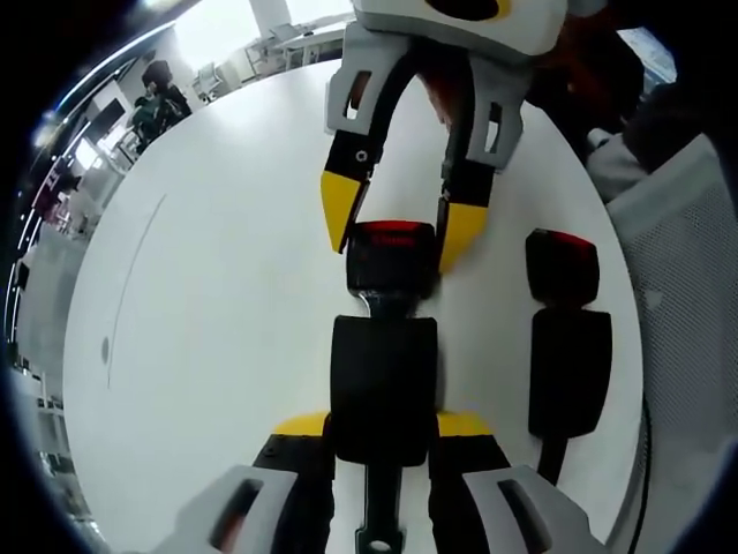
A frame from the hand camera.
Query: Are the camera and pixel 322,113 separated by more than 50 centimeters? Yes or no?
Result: no
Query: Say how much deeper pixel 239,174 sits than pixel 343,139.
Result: Looks like 10.9 centimeters.
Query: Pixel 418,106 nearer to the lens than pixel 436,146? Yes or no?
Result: no
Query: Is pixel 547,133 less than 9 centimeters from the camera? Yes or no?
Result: no
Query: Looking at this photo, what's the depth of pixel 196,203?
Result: Around 20.9 centimeters.
